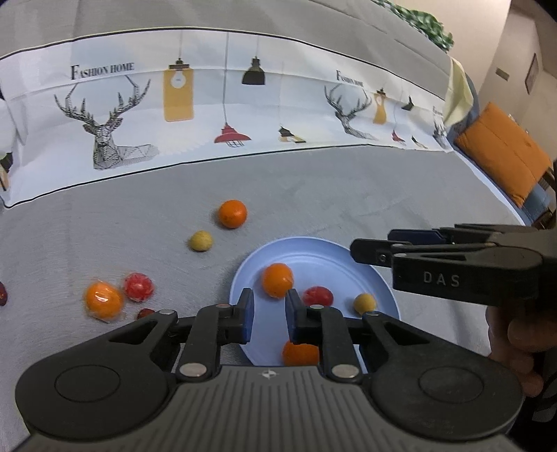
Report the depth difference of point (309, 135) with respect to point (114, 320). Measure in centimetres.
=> 37.8 cm
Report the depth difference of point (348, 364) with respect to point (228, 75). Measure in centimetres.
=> -41.1 cm
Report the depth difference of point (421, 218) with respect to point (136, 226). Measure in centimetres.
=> 17.1 cm
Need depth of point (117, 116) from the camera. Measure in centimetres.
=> 39.6 cm
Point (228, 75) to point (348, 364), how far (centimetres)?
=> 56.4 cm
